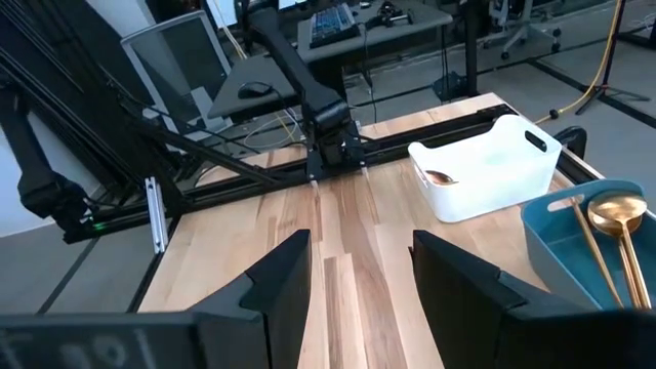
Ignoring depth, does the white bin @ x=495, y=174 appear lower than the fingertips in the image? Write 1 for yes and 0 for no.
0
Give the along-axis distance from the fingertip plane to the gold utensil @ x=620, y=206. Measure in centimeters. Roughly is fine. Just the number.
25
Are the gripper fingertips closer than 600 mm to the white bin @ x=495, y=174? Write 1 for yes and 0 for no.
1
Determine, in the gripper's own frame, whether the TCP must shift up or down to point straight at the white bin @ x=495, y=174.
down
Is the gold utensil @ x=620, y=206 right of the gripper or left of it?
right
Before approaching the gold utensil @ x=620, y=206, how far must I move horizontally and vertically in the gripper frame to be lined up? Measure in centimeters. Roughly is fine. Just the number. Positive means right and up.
32, -10
